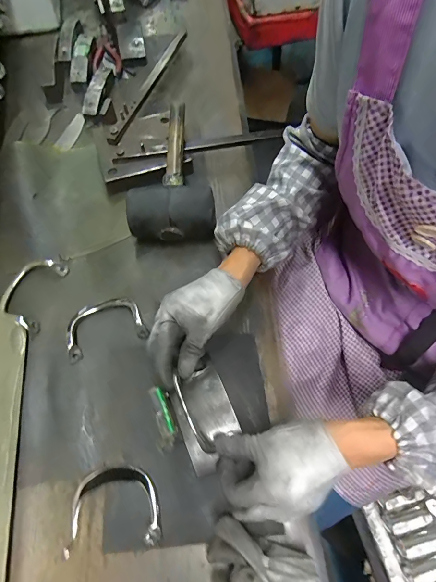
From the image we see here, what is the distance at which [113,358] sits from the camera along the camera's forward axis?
1.312 feet

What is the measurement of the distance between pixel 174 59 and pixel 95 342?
2.005ft

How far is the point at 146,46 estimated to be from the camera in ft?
2.205

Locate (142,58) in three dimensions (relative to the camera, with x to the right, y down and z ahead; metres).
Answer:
(-0.153, -0.474, 0.666)

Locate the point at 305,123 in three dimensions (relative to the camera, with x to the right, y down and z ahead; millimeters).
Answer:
(108, -206, 401)

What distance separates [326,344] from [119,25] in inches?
30.84

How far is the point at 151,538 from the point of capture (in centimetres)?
31.0

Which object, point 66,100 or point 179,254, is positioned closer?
point 179,254

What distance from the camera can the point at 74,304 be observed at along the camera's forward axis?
43.9 centimetres

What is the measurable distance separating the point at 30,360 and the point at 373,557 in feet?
1.967

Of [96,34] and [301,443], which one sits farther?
[96,34]

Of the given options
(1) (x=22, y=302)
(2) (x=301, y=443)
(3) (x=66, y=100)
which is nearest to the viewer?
(2) (x=301, y=443)

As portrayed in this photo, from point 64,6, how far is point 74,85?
352 mm

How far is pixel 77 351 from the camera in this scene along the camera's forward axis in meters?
0.396

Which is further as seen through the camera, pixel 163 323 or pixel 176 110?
pixel 176 110

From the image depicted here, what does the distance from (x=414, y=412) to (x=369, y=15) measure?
0.299 meters

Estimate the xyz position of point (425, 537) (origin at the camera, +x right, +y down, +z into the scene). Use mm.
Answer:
(345, 409, 543)

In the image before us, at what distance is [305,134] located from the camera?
0.395 metres

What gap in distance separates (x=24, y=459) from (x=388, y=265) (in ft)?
1.430

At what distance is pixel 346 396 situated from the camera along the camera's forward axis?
0.480 metres

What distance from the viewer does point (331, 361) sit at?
47.5cm

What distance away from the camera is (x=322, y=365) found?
0.473 metres

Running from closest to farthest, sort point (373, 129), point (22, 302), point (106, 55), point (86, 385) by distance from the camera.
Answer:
point (373, 129)
point (86, 385)
point (22, 302)
point (106, 55)
